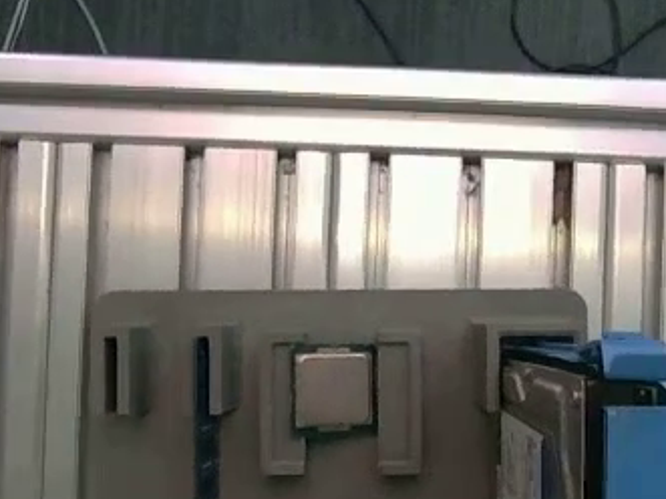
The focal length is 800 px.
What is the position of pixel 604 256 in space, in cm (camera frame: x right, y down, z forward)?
(11.8, 0.3, 33.9)

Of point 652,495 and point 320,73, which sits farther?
point 320,73

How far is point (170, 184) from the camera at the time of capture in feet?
1.17

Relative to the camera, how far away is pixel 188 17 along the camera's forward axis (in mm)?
1247

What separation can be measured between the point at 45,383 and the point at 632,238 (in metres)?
0.26

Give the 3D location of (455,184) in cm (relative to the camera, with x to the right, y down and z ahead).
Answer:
(5.3, -2.8, 34.6)

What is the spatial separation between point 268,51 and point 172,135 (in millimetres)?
909

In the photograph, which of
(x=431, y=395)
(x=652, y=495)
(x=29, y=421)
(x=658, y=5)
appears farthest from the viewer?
(x=658, y=5)

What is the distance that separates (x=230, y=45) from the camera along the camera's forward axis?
1238mm

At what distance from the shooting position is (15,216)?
1.183ft

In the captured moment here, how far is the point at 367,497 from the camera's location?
32.5cm

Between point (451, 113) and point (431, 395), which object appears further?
point (451, 113)

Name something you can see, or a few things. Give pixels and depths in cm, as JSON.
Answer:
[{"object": "processor chip", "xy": [333, 391], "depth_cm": 32.2}, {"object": "disk", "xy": [542, 495], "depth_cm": 21.8}]

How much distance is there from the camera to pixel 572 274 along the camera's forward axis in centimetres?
33.7

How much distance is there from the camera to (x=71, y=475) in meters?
0.34

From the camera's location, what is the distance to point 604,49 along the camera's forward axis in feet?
3.91

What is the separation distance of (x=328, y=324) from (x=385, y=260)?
38 millimetres
